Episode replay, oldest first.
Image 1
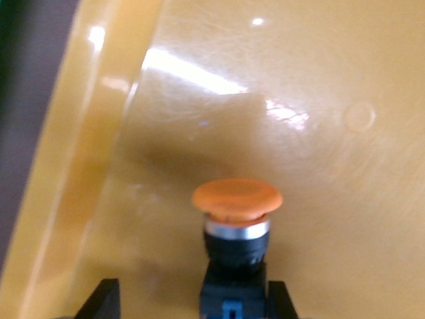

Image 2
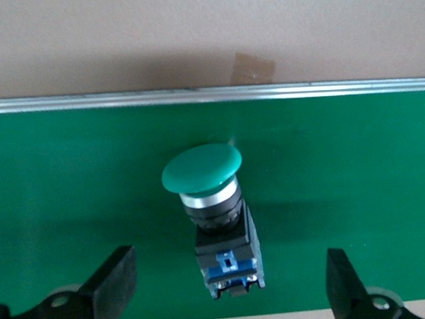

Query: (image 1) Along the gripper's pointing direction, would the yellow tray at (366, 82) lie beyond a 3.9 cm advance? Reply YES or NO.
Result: NO
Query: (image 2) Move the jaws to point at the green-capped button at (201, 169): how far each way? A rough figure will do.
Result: left by 2 cm, up by 5 cm
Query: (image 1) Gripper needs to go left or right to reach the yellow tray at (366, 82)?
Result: right
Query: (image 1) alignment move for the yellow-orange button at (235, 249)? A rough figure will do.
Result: right by 2 cm, up by 3 cm
